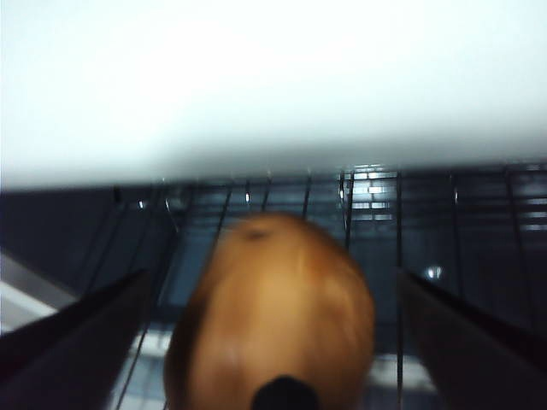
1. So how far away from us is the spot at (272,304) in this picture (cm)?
8.5 centimeters
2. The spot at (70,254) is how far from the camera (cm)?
20.5 centimeters
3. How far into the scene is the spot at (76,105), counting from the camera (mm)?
93 millimeters
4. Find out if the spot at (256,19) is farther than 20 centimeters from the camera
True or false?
False
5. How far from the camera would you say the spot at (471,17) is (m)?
0.066 meters
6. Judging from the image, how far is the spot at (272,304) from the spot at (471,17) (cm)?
6.7 centimeters
